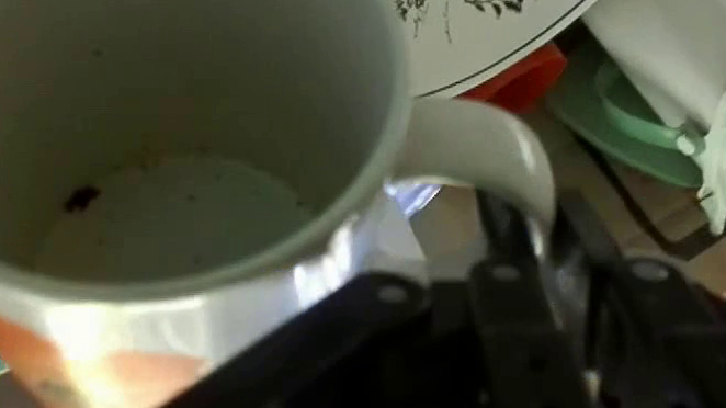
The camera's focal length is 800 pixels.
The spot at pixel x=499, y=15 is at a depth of 23.6 inches.
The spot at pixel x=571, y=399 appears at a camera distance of 3.6 inches.
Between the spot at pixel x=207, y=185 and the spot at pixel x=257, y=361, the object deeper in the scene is the spot at pixel x=207, y=185.
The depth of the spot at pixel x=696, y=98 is 22.0 inches.
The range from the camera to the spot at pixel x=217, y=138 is 7.9 inches.
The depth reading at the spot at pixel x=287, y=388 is 3.9 inches.
